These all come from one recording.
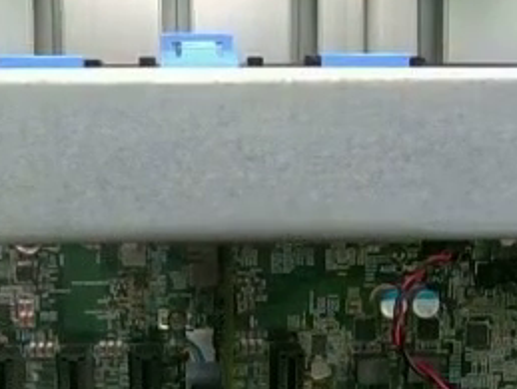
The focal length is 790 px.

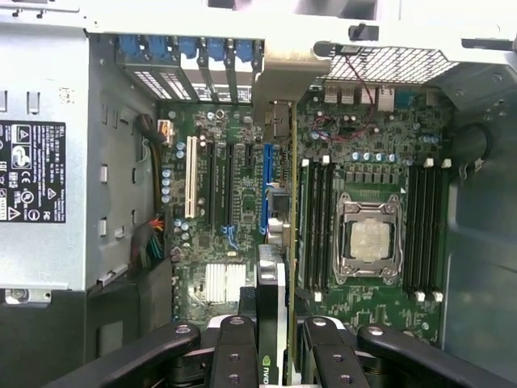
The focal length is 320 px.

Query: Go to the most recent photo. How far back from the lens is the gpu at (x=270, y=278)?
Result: 12.8 cm
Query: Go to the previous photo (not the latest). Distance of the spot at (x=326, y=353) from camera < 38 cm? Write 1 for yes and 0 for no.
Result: 1
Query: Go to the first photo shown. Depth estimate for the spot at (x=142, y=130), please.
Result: 7.5 cm
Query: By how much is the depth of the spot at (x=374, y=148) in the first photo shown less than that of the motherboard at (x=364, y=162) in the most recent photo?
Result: 27.5 cm
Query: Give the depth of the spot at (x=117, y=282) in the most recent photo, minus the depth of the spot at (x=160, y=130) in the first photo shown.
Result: 16.0 cm
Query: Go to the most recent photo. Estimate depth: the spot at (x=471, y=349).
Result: 31.4 cm
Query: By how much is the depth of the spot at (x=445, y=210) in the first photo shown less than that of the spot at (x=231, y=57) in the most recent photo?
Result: 15.8 cm
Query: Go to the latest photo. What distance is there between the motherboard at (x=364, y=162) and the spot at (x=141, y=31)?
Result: 25.6 cm
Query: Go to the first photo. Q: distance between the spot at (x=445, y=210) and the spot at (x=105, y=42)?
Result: 18.3 cm
